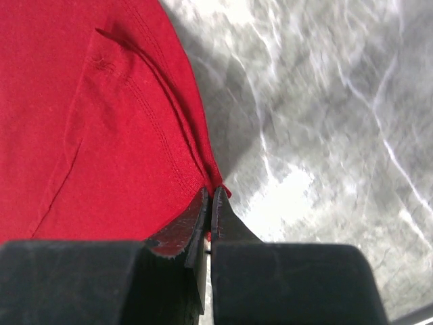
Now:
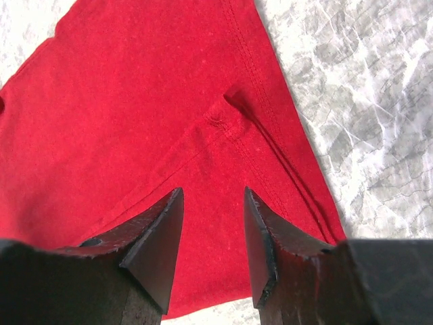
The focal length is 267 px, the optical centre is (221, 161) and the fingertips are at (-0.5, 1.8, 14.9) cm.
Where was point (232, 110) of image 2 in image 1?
[110, 44]
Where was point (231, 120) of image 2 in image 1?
[114, 56]
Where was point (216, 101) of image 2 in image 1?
[91, 39]
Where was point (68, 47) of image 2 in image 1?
out of view
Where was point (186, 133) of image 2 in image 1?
[78, 87]
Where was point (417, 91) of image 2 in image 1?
out of view
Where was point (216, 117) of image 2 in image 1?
[97, 57]
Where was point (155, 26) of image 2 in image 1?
out of view
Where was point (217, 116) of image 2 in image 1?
[99, 56]
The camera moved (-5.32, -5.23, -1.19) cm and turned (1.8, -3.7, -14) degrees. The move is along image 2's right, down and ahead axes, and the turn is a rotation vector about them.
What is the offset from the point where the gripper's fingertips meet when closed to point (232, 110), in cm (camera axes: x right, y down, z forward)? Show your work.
Same point in image 1: (110, 44)
Lens distortion: small
With the camera's turn undone = (110, 44) rotated by (-1.8, 3.7, 14) degrees = (160, 36)
Shift in y = 36 − 110 = -74 px
Pixels from centre = 36 − 161 = -125 px
Depth = (focal length × move down − pixels from centre × move ahead) ÷ shift = (267 × (-5.23) − (-125) × (-1.19)) ÷ (-74) = (-1396.41 − 148.75) ÷ (-74) = -1545.16 ÷ (-74) = 20.9 cm
Right of the camera = (x − centre x) × depth ÷ focal length = (232 − 221) × 20.9 ÷ 267 = 0.9 cm
Down from the camera = (y − centre y) × depth ÷ focal length = (110 − 161) × 20.9 ÷ 267 = -4.0 cm
Offset = (right, down, depth) − fingertips = (0.9, -4.0, 20.9) − (-0.5, 1.8, 14.9) = (1.4, -5.8, 6.0) cm
Between the fingers? no
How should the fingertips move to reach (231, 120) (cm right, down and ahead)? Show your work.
Same point in image 1: (114, 56)
Lens distortion: small
With the camera's turn undone = (114, 56) rotated by (-1.8, 3.7, 14) degrees = (161, 48)
Shift in y = 48 − 120 = -72 px
Pixels from centre = 48 − 161 = -113 px
Depth = (focal length × move down − pixels from centre × move ahead) ÷ shift = (267 × (-5.23) − (-113) × (-1.19)) ÷ (-72) = (-1396.41 − 134.47) ÷ (-72) = -1530.88 ÷ (-72) = 21.3 cm
Right of the camera = (x − centre x) × depth ÷ focal length = (231 − 221) × 21.3 ÷ 267 = 0.8 cm
Down from the camera = (y − centre y) × depth ÷ focal length = (120 − 161) × 21.3 ÷ 267 = -3.3 cm
Offset = (right, down, depth) − fingertips = (0.8, -3.3, 21.3) − (-0.5, 1.8, 14.9) = (1.3, -5.1, 6.4) cm
Between the fingers? no
